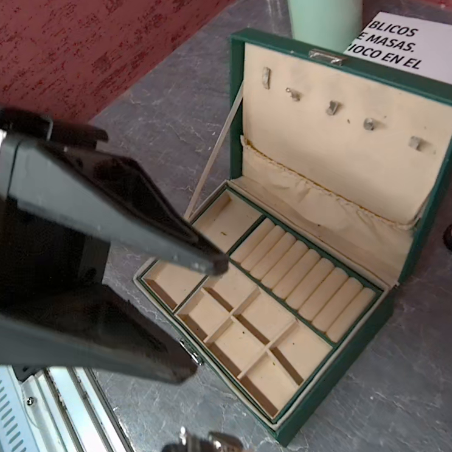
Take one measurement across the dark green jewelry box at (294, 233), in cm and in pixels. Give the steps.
True span ≈ 23.1 cm
Endpoints: (207, 198), (405, 278)
Apparent span = √((405 - 207)² + (278 - 198)²) = 214 px
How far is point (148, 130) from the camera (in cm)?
71.0
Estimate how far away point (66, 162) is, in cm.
14.5
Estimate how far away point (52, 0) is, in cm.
69.2
